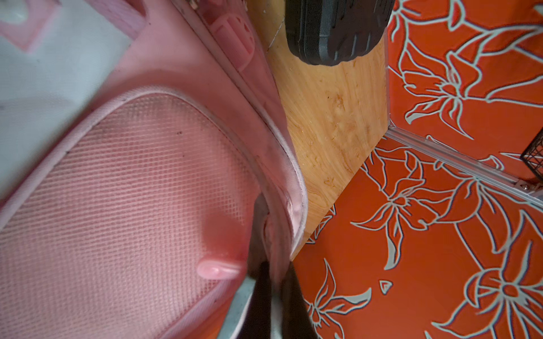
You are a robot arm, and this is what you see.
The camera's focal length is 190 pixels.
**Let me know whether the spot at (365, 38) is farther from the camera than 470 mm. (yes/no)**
No

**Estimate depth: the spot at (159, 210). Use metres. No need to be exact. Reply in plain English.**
The distance between the lens and the spot at (159, 210) is 0.11 m.

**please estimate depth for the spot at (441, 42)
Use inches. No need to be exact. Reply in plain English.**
From the lens, the spot at (441, 42) is about 14 in away.

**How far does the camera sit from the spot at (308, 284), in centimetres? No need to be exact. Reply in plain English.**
Seen from the camera, the spot at (308, 284) lies at a depth of 72 cm.

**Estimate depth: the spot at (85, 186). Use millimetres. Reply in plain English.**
The spot at (85, 186) lies at roughly 92 mm from the camera.

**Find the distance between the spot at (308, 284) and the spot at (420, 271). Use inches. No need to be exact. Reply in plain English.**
Between the spot at (308, 284) and the spot at (420, 271), the distance is 14 in.

